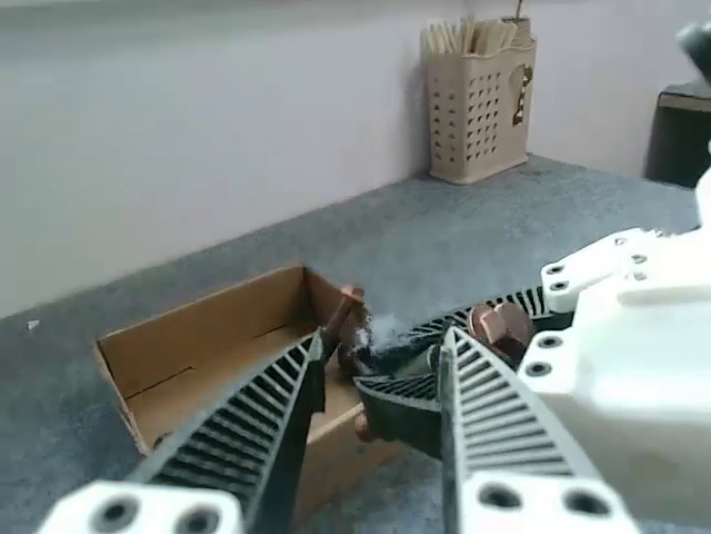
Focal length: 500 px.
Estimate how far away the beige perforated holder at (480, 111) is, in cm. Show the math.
True size ≈ 17.9 cm
Edges: (481, 56), (486, 176)
Apparent size = √((486 - 481)² + (176 - 56)²) = 120 px
Depth = focal length × true size / apparent size = 500 × 17.9 / 120 = 74.6 cm
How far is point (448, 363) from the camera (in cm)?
11.0
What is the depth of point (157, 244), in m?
0.610
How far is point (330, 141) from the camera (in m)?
0.693
